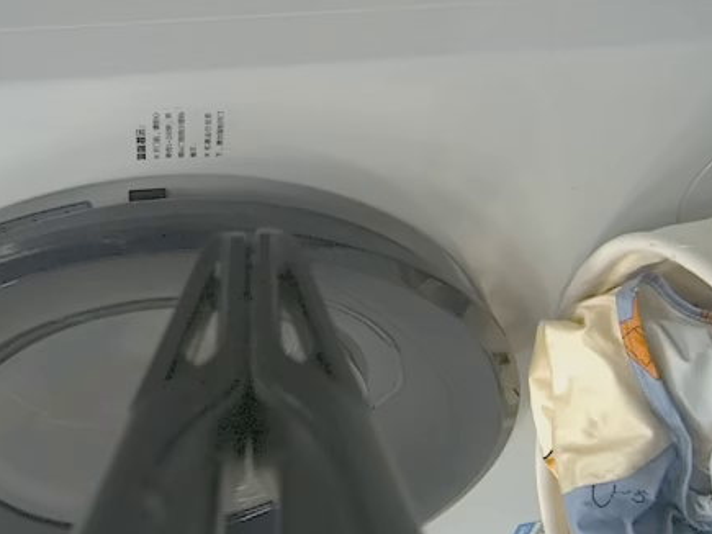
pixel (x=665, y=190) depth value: 52.8 centimetres
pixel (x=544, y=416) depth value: 56.3 centimetres
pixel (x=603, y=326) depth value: 51.3 centimetres
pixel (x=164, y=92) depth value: 38.2 centimetres
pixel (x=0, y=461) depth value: 61.3 centimetres
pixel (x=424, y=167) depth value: 46.0 centimetres
